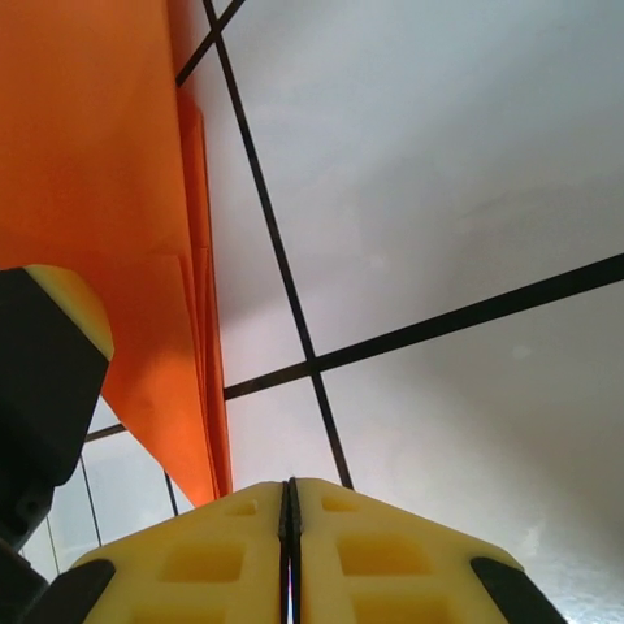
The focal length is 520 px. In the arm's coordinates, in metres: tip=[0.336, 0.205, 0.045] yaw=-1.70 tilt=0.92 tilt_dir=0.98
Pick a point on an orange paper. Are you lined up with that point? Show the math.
Orange paper: at (99, 100)
Where the gripper would land if it went straight down: (405, 459)
Error right in the image: about -0.110 m
Error up in the image: about 0.101 m
Image right, in the arm's axes = (cos(yaw), sin(yaw)) = (cos(-1.70), sin(-1.70)) = (-0.129, -0.992)
Image up, in the arm's axes = (-sin(yaw), cos(yaw)) = (0.992, -0.129)
Move = error right * image right + error up * image up = -0.110 * (-0.129, -0.992) + 0.101 * (0.992, -0.129) = (0.114, 0.096) m
Target = tip + move = (0.336, 0.205) + (0.114, 0.096) = (0.450, 0.301) m
Length of the move = sqrt(0.114^2 + 0.096^2) = 0.149 m
Lined up (within 0.02 m)? 0.149 >= 0.02, so no
